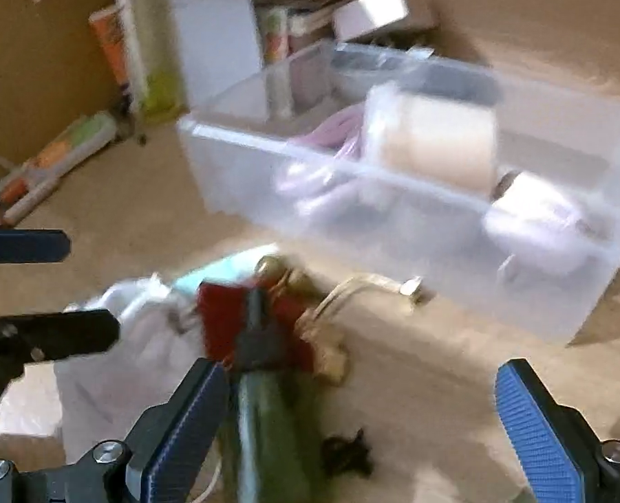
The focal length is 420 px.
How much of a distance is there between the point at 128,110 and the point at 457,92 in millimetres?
384

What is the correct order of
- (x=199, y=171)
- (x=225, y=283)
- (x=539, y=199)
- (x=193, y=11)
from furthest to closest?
(x=193, y=11) > (x=199, y=171) > (x=225, y=283) > (x=539, y=199)

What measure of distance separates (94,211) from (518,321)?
13.11 inches

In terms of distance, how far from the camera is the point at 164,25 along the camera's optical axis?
391 mm

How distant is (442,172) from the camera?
0.19 meters

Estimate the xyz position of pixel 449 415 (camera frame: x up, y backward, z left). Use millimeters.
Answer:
(-75, -176, -62)

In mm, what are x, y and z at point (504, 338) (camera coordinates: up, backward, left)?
(-45, -201, -99)

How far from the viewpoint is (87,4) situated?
1.279ft

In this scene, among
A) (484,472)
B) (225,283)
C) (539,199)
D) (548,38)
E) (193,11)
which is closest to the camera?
(484,472)

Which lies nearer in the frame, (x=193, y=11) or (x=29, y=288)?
(x=29, y=288)

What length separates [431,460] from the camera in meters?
0.16

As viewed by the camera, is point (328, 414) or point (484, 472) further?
point (328, 414)

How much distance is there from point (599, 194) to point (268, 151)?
9.47 inches

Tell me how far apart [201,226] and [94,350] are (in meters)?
0.16

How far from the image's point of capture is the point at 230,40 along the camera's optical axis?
1.188 ft

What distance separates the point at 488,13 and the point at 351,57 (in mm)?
144

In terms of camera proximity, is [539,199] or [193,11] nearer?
[539,199]

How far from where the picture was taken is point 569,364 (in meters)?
0.18

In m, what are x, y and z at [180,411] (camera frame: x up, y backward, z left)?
(-0.036, -0.088, 0.030)

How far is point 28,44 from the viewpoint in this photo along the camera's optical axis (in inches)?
13.83

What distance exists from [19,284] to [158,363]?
0.20m

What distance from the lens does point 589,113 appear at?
23.7 cm

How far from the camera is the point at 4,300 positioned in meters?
0.27
